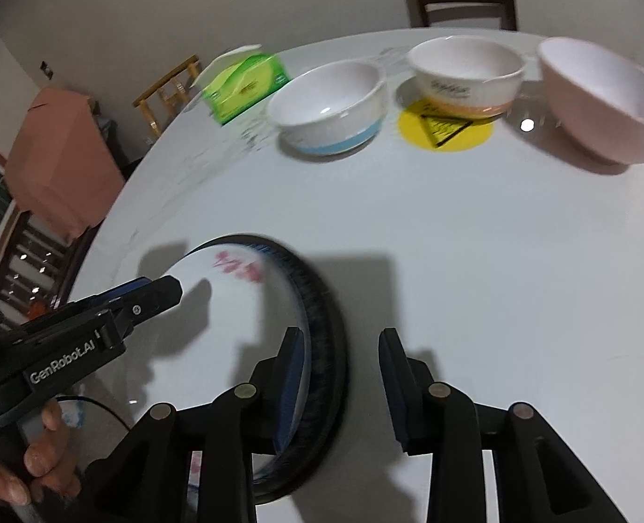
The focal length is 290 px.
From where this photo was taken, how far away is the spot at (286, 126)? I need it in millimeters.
Depth: 223 mm.
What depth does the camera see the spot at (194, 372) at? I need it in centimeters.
Roughly 20.9 cm from the viewpoint.
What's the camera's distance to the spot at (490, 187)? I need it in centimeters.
Close to 19.2 cm.
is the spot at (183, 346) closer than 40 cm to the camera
Yes.
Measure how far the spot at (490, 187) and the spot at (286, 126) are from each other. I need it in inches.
They're about 6.9 in apart.
